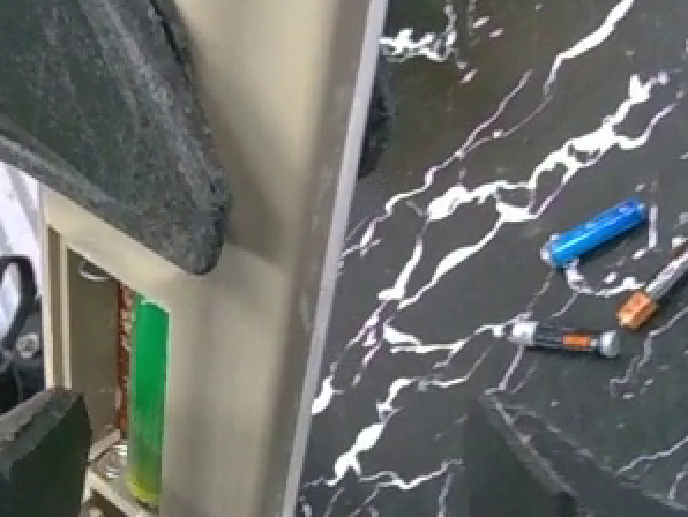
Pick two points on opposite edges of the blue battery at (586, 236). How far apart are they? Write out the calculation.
True size ≈ 4.4 cm
Opposite edges: (543, 259), (644, 208)
Size in the image = √((644 − 543)² + (259 − 208)²) = 113 px
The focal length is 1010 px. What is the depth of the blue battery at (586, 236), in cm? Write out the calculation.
Depth = focal length × true size / size in the image = 1010 × 4.4 / 113 = 39.3 cm
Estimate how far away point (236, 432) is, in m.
0.139
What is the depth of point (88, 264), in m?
0.140
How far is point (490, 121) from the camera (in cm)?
45.5
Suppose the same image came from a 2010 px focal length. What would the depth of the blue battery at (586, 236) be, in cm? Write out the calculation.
Depth = focal length × true size / size in the image = 2010 × 4.4 / 113 = 78.3 cm
